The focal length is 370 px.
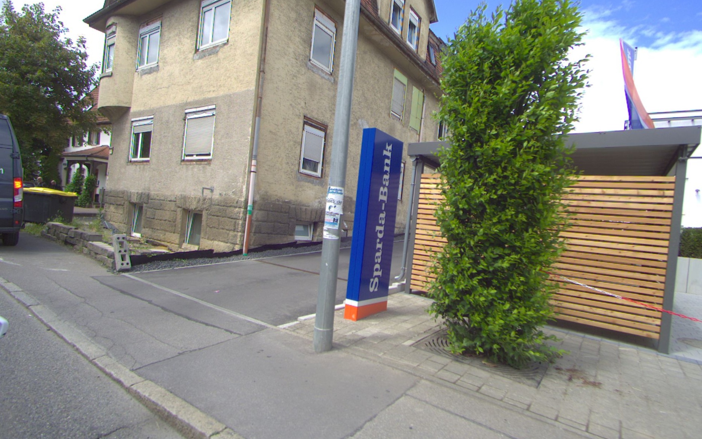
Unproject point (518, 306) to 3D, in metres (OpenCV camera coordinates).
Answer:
(1.69, 0.85, 3.70)

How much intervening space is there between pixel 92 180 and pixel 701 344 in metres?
29.9

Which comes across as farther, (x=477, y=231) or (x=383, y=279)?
(x=383, y=279)

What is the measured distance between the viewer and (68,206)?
12594mm

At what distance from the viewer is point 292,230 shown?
36.5ft

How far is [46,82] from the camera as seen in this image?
15.1 m

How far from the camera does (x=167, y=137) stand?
12.1 metres

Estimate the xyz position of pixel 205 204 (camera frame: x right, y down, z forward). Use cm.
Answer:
(-413, -41, 1062)

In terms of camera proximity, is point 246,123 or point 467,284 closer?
point 467,284

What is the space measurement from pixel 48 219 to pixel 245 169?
24.1ft

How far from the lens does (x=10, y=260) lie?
281 inches

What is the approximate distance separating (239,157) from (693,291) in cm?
1459

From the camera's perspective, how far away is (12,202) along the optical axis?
24.4 feet

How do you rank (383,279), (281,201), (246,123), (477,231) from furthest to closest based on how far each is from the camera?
(281,201), (246,123), (383,279), (477,231)

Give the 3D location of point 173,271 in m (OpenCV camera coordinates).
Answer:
(-3.66, 1.04, 7.69)

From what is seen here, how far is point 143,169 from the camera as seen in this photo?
12975 millimetres

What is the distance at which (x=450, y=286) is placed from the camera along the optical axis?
3.95 meters

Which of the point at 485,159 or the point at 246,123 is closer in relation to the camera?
the point at 485,159

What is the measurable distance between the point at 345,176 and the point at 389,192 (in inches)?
61.8

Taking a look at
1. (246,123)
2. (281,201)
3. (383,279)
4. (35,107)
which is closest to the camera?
(383,279)

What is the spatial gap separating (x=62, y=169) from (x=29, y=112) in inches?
743

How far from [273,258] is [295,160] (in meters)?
2.98

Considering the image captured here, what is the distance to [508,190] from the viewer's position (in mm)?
3662
